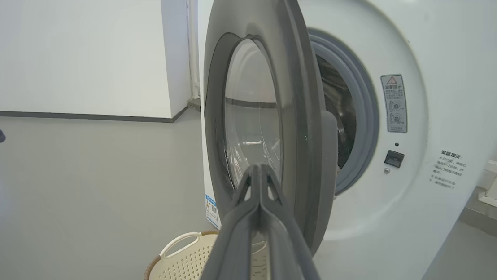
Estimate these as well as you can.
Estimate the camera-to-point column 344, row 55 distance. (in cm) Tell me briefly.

Roughly 31.3 centimetres.

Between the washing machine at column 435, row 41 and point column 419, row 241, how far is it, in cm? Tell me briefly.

About 25.5 centimetres.

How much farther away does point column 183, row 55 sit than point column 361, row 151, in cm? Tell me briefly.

Roughly 144.9 centimetres.

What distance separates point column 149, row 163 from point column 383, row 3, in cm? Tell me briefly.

That's roughly 112.1 centimetres.

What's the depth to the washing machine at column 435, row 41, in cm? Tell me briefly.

Depth: 22.6 centimetres.

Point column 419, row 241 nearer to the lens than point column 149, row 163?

yes

